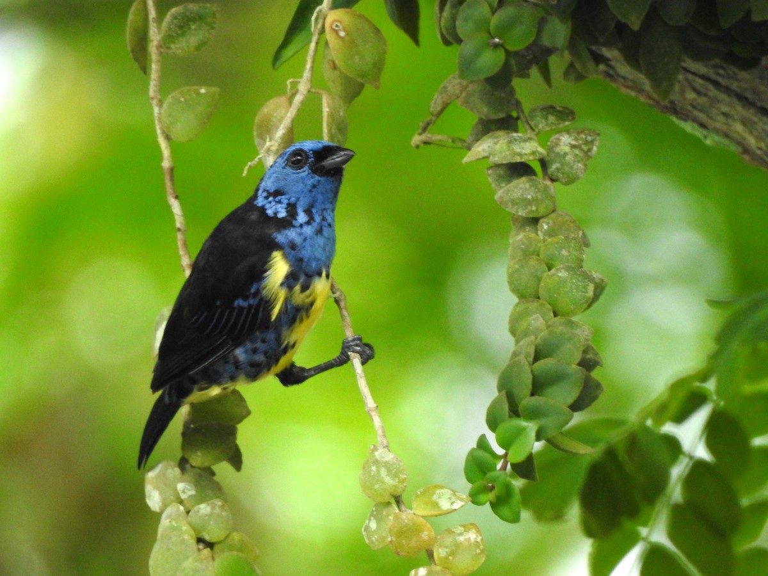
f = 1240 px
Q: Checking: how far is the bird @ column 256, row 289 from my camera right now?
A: 425 millimeters.
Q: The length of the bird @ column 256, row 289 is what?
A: 130 millimeters.
